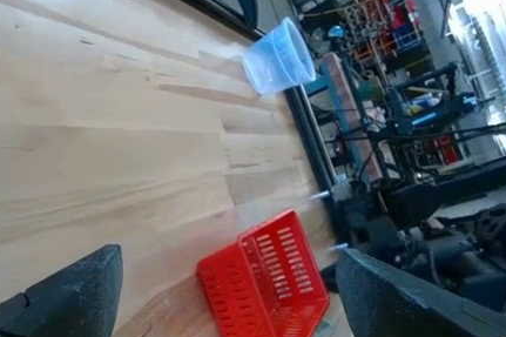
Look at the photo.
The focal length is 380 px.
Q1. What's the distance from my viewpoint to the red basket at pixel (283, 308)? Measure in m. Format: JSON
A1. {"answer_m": 0.421}

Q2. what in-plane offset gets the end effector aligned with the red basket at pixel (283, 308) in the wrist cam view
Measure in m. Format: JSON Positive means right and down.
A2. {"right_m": 0.080, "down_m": 0.199}

